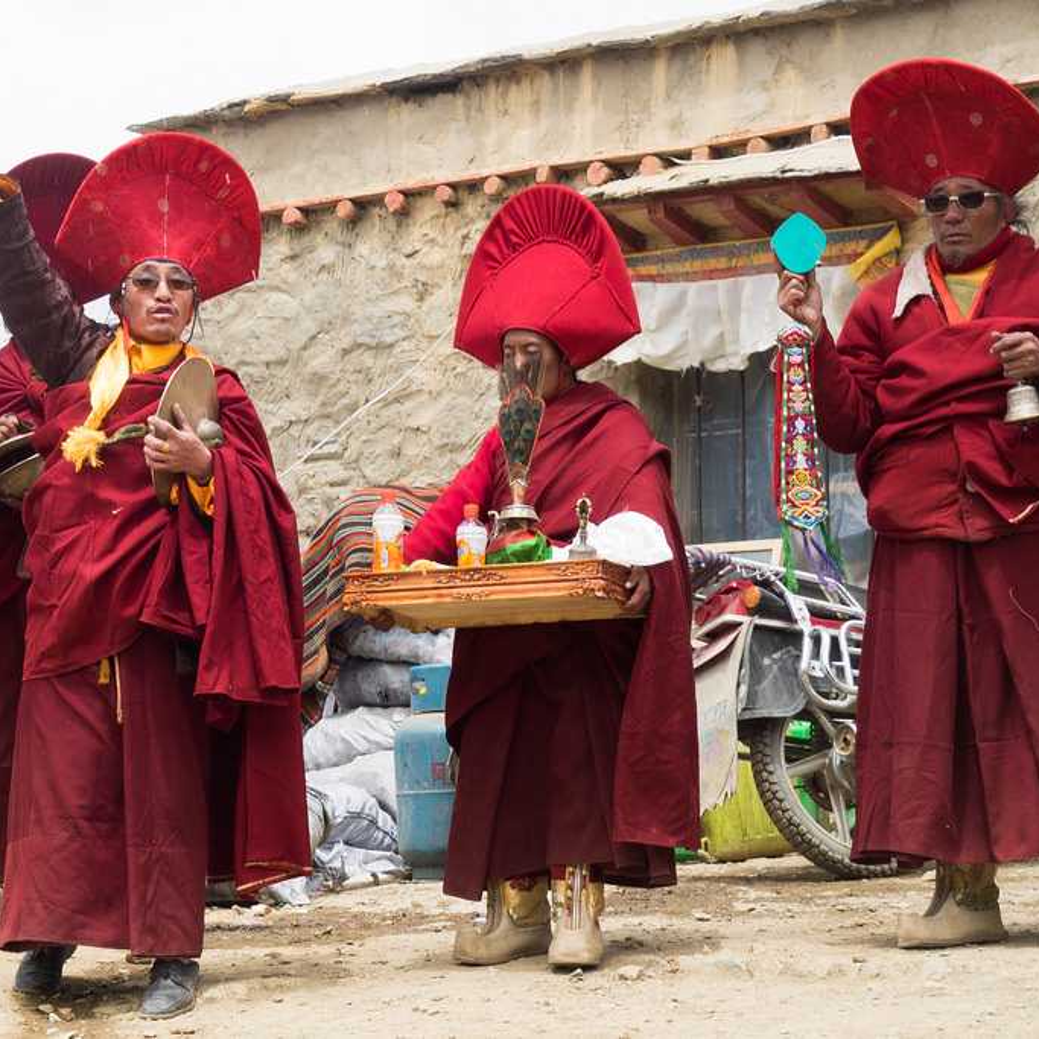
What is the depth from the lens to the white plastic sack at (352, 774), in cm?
998.4
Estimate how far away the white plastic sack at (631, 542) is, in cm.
577.3
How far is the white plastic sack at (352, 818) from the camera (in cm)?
961.7
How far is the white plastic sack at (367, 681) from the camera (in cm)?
1103.1
